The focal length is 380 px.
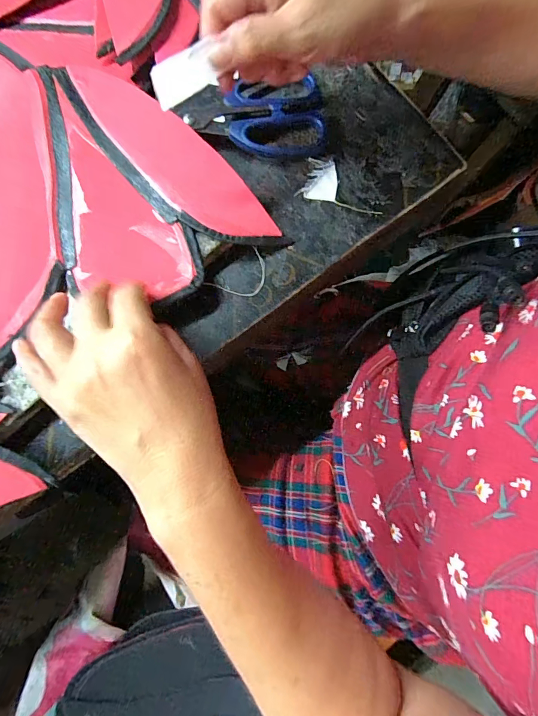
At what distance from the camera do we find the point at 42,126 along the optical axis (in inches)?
10.52

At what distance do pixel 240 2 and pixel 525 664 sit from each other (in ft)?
1.164

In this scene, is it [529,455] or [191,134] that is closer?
[529,455]

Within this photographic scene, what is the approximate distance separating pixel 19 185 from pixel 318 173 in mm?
234

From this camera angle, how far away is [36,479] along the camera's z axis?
25.8cm

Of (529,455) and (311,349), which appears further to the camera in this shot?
(311,349)

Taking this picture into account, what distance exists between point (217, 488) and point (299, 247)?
0.191m

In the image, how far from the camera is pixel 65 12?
307mm

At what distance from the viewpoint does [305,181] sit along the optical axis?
0.989 ft

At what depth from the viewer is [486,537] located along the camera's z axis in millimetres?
215

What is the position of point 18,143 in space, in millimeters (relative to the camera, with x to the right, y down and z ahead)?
(-197, -169, 272)

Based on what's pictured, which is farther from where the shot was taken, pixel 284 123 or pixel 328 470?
pixel 328 470

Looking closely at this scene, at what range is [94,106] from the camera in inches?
10.92

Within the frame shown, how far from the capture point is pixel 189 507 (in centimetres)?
19.4

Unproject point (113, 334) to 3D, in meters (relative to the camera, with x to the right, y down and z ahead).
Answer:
(-0.083, -0.014, 0.194)

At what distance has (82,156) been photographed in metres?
0.269

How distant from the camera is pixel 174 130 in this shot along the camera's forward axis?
28.2 cm

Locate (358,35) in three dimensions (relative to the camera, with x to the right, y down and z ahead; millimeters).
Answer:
(50, -184, 205)

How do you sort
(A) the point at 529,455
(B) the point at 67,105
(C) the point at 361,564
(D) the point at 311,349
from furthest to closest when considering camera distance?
(D) the point at 311,349
(C) the point at 361,564
(B) the point at 67,105
(A) the point at 529,455

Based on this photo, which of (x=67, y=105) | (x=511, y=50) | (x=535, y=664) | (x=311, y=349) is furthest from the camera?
(x=311, y=349)

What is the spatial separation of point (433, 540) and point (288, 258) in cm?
22.0

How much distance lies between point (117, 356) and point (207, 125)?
0.707 ft

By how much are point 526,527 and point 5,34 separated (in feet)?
1.720
